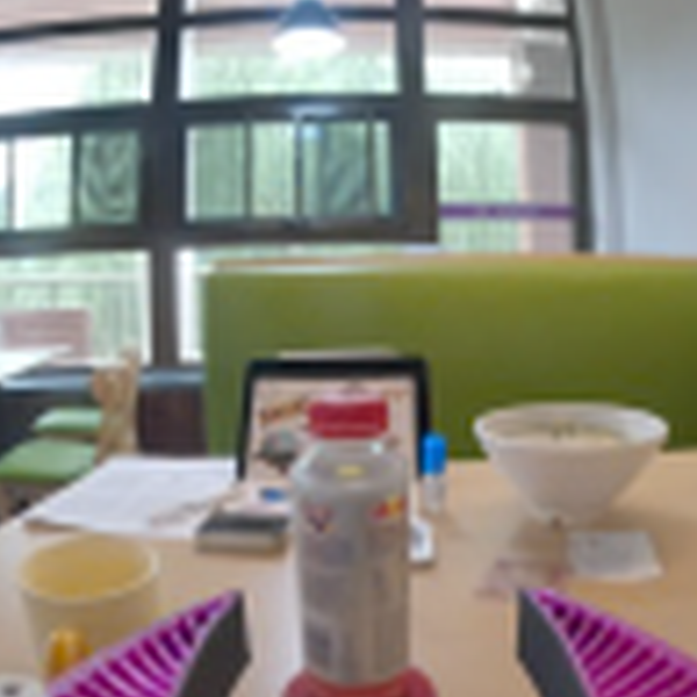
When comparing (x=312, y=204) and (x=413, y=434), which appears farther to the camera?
(x=312, y=204)

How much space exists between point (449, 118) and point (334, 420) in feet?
9.563

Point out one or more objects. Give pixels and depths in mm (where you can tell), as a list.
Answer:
- yellow cup (89, 592)
- clear plastic bottle (355, 556)
- white bowl (571, 463): 492 mm

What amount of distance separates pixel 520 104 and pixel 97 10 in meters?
2.272

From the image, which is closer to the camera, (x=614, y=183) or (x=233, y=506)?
(x=233, y=506)

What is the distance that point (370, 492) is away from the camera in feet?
0.917

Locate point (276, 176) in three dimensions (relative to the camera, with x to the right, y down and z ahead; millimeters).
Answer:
(-357, -842, 2984)

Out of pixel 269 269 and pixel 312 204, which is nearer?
pixel 269 269

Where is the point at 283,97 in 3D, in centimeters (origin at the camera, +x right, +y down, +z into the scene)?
(-33.1, -124.2, 292.6)

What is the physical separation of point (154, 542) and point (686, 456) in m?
0.673

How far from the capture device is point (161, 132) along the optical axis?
2.922 m

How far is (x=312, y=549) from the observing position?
286mm

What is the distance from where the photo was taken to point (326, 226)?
3016 millimetres

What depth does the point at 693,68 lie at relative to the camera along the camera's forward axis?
1.809m

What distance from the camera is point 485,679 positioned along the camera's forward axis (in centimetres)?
33.0

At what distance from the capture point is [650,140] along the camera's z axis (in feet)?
7.461

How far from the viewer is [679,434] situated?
126.0 centimetres

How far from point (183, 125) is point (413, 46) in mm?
1208
